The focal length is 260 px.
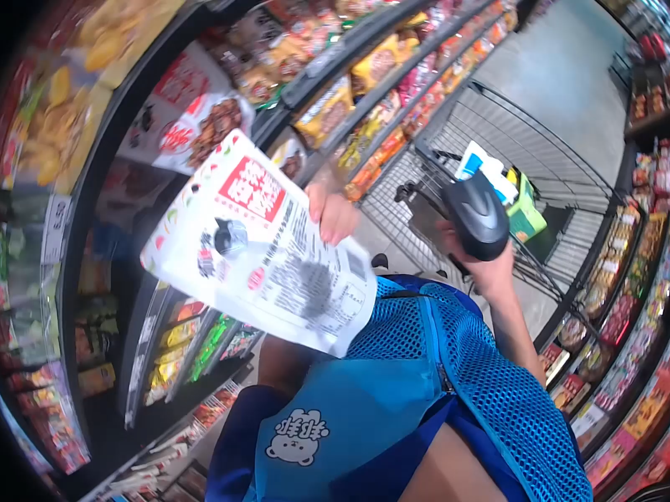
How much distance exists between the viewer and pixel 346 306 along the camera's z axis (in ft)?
0.94

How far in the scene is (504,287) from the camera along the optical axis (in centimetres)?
26.8

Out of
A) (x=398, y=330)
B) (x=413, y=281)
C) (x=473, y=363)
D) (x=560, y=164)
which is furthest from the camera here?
(x=560, y=164)

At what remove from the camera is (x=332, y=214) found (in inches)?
11.81

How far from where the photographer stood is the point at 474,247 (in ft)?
0.84

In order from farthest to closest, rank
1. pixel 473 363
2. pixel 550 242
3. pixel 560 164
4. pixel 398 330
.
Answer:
pixel 550 242
pixel 560 164
pixel 398 330
pixel 473 363

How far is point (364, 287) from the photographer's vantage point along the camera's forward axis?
30.1cm

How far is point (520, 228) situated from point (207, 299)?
3.118ft

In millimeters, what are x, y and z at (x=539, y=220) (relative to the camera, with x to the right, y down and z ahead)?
(730, -108, 701)

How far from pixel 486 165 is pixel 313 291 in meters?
0.90

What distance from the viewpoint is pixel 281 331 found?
0.25 m

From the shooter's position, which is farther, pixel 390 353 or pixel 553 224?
pixel 553 224

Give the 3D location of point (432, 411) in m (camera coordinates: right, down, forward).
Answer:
(0.078, 0.134, 0.171)

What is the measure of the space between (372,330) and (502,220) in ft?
0.71

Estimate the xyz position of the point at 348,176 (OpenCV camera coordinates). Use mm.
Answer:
(48, -274, 920)

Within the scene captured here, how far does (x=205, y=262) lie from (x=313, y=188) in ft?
0.52

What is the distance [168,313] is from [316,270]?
46.2cm

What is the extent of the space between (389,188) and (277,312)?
4.089 ft

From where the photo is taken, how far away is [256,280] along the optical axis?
0.747 ft

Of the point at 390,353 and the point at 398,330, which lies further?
the point at 398,330

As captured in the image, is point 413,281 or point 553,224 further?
point 553,224

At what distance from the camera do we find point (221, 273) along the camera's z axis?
8.14 inches

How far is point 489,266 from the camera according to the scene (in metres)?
0.27
